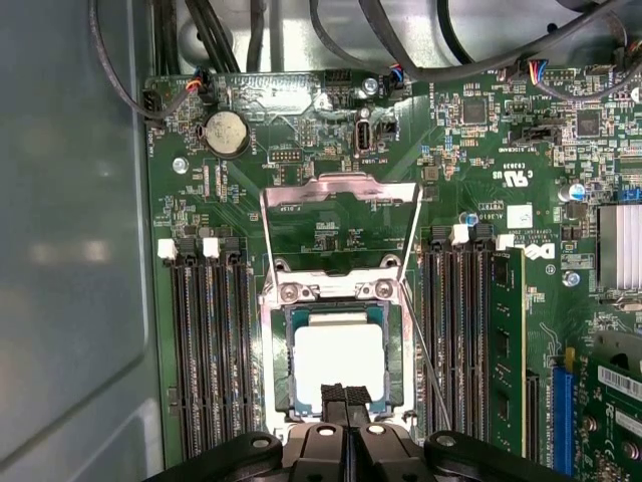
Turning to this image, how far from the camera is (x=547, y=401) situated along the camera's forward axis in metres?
0.205

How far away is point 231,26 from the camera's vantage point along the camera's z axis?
209 mm

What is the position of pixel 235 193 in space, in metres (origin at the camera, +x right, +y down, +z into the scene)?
(-0.042, -0.026, 0.196)

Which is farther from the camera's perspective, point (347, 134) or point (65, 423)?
point (347, 134)

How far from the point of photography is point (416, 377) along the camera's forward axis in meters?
0.202

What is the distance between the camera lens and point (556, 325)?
20.3 centimetres

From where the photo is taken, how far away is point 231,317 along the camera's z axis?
19.7cm

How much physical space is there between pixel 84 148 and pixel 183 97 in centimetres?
5.0

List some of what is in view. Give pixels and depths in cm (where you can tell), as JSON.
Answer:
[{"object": "silvery frame-plate cpu cover", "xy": [342, 184]}, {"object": "silver-grey square cpu", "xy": [340, 356], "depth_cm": 19.2}]

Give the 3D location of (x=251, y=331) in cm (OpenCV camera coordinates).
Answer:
(-3.5, 4.3, 19.8)

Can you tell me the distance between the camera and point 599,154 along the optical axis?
0.199 m

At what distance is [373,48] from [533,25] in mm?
86

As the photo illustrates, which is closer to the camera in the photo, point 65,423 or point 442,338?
point 65,423

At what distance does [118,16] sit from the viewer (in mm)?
174

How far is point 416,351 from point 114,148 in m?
0.170

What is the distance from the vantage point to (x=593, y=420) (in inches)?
7.04

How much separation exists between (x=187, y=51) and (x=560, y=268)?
22.5 cm
